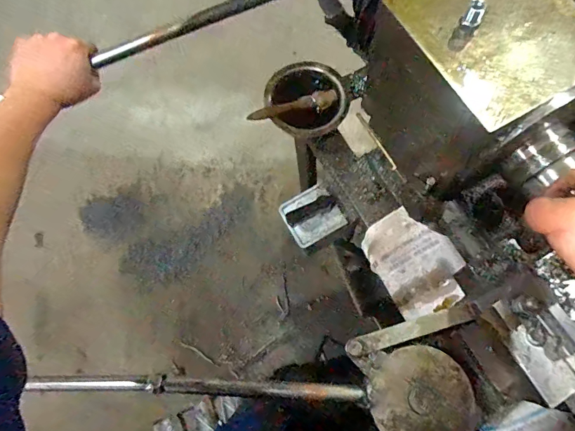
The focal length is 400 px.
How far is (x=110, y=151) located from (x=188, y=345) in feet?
2.124

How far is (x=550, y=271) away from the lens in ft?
1.251

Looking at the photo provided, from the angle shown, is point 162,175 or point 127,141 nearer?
point 127,141

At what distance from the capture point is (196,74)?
1.273m

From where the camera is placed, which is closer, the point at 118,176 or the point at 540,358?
the point at 540,358

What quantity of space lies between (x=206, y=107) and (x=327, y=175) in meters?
0.819

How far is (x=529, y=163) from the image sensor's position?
37.5 centimetres

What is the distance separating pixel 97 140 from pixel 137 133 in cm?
12.2

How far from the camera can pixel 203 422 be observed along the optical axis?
65.9cm

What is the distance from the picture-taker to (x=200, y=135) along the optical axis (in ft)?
4.569

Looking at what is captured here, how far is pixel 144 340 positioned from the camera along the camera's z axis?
4.334ft

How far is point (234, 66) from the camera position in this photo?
4.383 ft

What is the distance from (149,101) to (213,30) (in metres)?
0.287

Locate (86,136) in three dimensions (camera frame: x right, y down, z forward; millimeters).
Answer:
(-550, -216, 1121)

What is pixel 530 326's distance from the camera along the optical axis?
14.41 inches

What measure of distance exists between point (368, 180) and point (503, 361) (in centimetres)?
33.8

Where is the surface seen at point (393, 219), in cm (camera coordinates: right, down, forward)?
(16.5, 0.6, 60.4)

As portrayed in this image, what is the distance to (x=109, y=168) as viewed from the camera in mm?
1238

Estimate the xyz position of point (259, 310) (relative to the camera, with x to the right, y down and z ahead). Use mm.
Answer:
(-90, 310, 1299)

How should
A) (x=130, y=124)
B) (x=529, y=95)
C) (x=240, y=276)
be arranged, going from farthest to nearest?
(x=240, y=276), (x=130, y=124), (x=529, y=95)

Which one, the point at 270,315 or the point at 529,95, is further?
the point at 270,315

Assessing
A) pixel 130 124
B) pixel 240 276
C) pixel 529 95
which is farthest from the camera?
pixel 240 276

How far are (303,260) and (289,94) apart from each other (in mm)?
769
